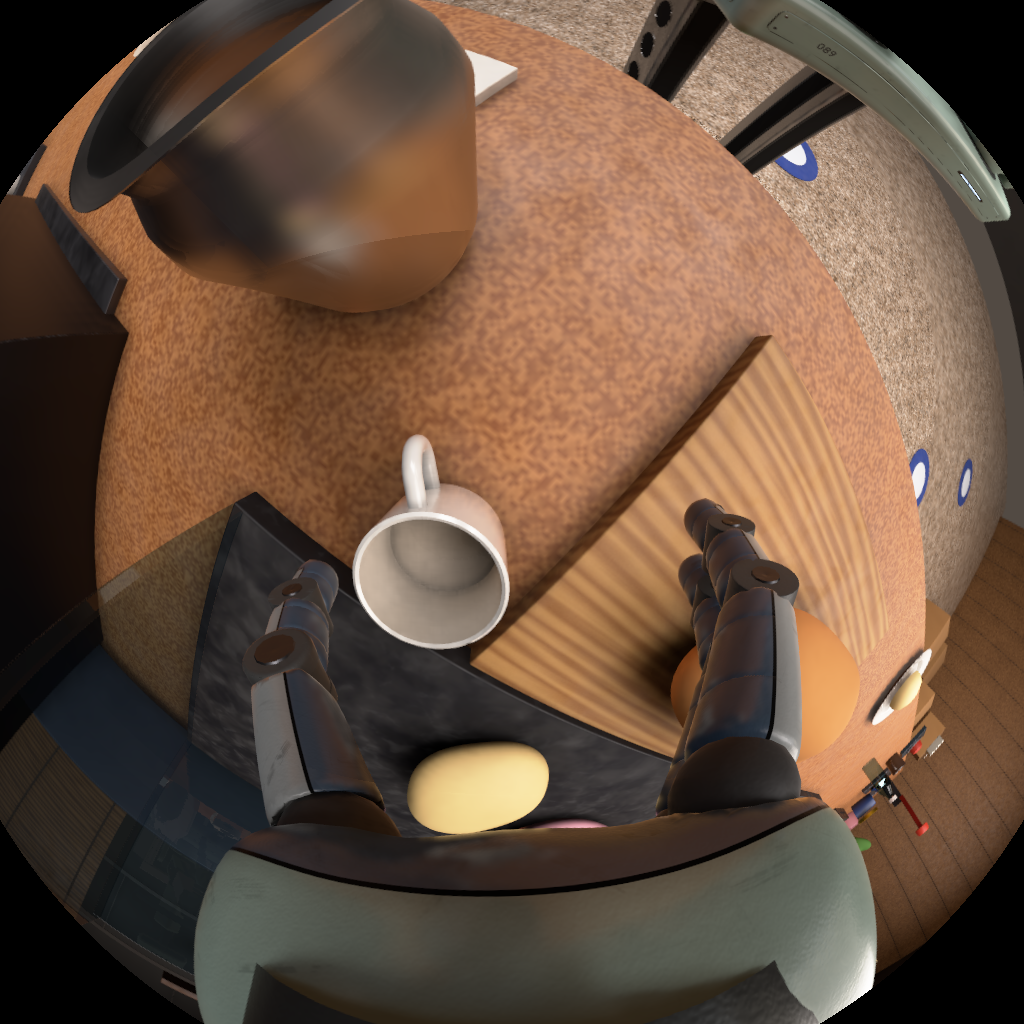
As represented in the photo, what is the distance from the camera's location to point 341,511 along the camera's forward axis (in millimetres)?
245

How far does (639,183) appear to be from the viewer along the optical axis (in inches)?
6.59

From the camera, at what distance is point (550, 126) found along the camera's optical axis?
150 millimetres

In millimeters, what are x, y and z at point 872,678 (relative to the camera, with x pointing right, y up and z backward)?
(682, -315, -380)

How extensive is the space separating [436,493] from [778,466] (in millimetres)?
247

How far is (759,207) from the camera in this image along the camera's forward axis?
0.543 ft

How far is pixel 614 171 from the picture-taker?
0.540 feet

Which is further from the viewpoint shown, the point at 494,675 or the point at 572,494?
the point at 494,675

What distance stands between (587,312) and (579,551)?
160 mm

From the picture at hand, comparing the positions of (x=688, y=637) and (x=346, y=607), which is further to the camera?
(x=688, y=637)

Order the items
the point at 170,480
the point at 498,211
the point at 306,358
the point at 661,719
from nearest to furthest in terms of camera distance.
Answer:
the point at 498,211 → the point at 306,358 → the point at 170,480 → the point at 661,719

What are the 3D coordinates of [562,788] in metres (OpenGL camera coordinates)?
(0.060, -0.326, -0.335)

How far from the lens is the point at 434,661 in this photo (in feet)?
0.840

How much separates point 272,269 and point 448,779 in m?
0.347

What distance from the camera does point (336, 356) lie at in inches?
8.17

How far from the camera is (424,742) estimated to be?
29.5cm

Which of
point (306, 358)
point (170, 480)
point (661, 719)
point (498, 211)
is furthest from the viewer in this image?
point (661, 719)

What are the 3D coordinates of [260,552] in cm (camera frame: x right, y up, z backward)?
(-18.7, -3.0, -22.2)

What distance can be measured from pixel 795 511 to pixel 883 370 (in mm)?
2050

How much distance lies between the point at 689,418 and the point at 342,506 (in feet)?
0.841

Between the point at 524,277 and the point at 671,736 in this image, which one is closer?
the point at 524,277

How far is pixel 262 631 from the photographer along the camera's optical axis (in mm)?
248

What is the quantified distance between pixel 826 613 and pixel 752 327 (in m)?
0.303
